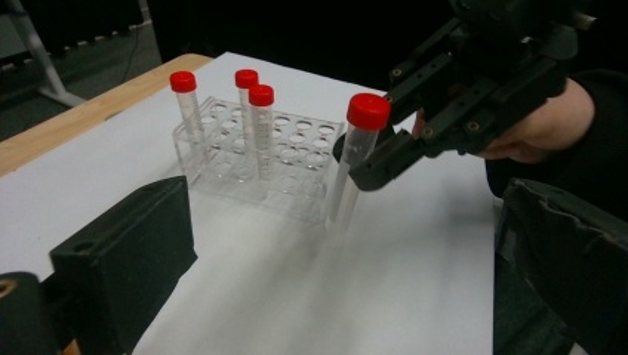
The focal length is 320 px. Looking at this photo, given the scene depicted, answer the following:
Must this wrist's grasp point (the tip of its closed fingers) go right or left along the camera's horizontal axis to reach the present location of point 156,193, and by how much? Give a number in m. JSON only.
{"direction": "left", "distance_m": 0.046}

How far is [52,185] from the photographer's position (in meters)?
0.341

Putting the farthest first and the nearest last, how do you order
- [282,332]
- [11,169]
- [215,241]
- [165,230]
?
1. [11,169]
2. [215,241]
3. [282,332]
4. [165,230]

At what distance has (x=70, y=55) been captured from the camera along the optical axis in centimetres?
195.1

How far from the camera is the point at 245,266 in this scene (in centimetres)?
28.7

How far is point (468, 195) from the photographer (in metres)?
0.373

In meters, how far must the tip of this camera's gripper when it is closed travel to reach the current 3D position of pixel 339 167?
0.082

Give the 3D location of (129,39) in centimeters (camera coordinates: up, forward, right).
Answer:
(95.8, 219.7, -126.9)

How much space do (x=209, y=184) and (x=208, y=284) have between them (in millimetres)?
117

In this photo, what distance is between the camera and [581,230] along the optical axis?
6.4cm

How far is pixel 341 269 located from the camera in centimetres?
29.1

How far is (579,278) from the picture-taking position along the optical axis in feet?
0.215

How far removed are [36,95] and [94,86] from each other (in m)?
0.250

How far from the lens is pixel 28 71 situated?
176.3 cm

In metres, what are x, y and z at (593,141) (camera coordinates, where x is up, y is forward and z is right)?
(0.025, 0.218, 0.190)

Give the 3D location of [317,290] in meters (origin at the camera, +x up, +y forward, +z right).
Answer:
(-0.096, 0.275, 0.003)

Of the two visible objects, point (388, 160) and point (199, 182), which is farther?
point (199, 182)

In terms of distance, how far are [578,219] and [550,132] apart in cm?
17.0

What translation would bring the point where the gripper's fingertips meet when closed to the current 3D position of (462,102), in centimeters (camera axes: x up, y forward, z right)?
(4.9, 6.1, 7.1)

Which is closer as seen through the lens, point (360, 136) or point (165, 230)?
point (165, 230)

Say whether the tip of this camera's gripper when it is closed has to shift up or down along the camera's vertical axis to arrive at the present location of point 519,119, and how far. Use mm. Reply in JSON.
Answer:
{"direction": "up", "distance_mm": 39}

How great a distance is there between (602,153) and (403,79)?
0.490ft

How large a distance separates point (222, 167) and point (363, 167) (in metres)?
0.192

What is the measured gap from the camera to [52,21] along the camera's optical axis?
1852 millimetres

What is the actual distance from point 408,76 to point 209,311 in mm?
230

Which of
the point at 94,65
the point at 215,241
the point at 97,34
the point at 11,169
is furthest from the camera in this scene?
the point at 97,34
